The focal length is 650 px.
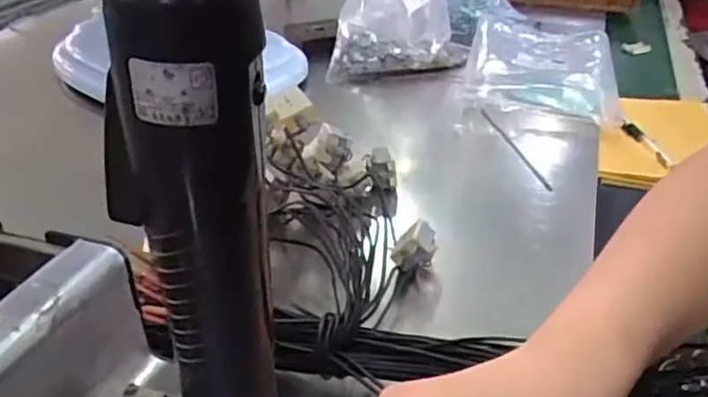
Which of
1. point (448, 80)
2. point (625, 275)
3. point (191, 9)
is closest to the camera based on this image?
point (191, 9)

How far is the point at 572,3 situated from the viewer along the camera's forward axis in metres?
1.097

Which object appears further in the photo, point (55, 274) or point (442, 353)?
point (442, 353)

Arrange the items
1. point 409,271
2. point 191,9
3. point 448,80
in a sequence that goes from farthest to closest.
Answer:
point 448,80 > point 409,271 > point 191,9

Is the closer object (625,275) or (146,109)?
(146,109)

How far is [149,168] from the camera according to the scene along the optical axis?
19.2 centimetres

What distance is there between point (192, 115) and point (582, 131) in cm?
62.0

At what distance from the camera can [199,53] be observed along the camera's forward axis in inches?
6.35

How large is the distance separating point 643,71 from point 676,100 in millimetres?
224

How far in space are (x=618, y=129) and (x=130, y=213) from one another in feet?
2.066

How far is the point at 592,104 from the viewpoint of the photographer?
779 millimetres

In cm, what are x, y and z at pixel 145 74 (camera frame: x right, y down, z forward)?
(-5.1, -3.0, 16.4)

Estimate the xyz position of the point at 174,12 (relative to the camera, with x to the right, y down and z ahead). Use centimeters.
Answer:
(-4.2, -4.3, 15.7)

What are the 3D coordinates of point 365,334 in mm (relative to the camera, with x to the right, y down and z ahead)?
(7, 80, 384)

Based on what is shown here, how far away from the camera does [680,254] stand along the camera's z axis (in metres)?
0.324

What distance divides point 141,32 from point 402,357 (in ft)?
0.859

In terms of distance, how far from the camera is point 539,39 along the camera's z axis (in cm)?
92.4

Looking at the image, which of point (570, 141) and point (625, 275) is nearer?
point (625, 275)

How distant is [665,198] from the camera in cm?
35.7

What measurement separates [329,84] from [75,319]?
1.933ft

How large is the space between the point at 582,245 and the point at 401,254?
1.443 ft

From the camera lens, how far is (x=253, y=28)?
170 millimetres

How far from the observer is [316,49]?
35.17 inches
